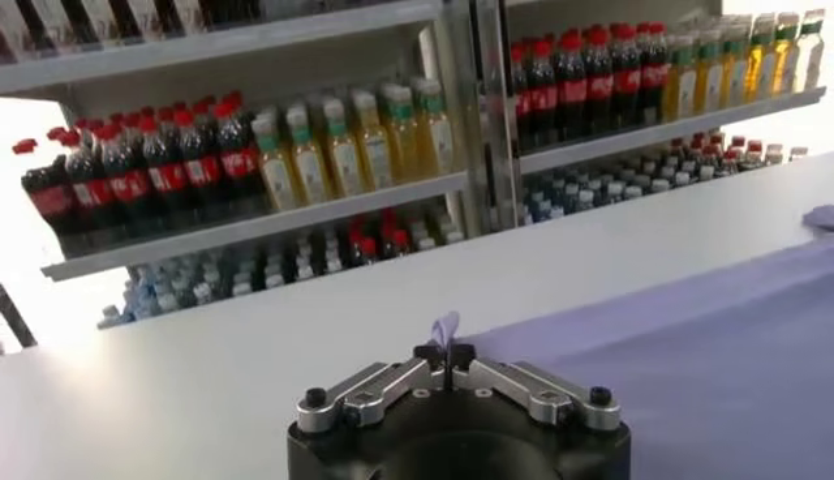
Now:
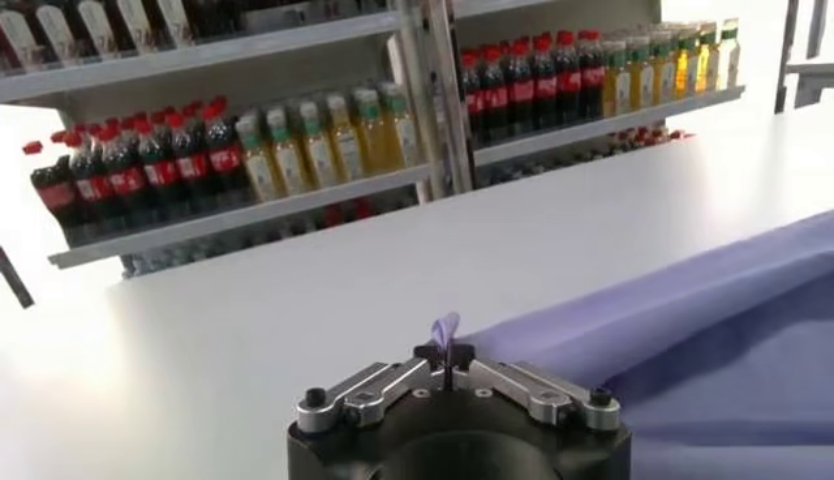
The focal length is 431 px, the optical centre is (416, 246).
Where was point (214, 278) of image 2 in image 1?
[221, 337]
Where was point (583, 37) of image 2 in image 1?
[643, 30]
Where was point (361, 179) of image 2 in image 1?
[390, 187]
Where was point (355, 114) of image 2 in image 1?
[384, 114]
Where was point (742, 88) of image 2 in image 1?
[822, 90]
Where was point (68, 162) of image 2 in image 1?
[64, 163]
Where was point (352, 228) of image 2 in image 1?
[399, 269]
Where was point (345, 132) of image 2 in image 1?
[374, 134]
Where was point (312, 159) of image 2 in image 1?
[336, 164]
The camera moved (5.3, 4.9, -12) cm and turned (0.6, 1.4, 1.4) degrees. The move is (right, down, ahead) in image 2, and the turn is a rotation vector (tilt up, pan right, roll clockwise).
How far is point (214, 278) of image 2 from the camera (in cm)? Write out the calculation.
Match in image 1: (221, 337)
Lens distortion: small
Corrected for the turn = (221, 337) rotated by (-0.6, -1.4, -1.4) degrees = (210, 348)
Parallax in y = 348 - 278 = 70 px
Pixels from centre = 348 - 246 = 102 px
Depth = (focal length * move down - pixels from centre * move ahead) / parallax = (431 * 4.9 - 102 * (-12)) / 70 = (2111.9 - (-1224)) / 70 = 3335.9 / 70 = 47.7 cm
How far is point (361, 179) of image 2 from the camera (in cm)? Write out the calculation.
Match in image 1: (390, 187)
Lens distortion: small
Corrected for the turn = (390, 187) rotated by (-0.6, -1.4, -1.4) degrees = (378, 192)
Parallax in x = 378 - 361 = 17 px
Pixels from centre = 378 - 416 = -38 px
Depth = (focal length * move right - pixels from centre * move ahead) / parallax = (431 * 5.3 - (-38) * (-12)) / 17 = (2284.3 - 456) / 17 = 1828.3 / 17 = 107.5 cm
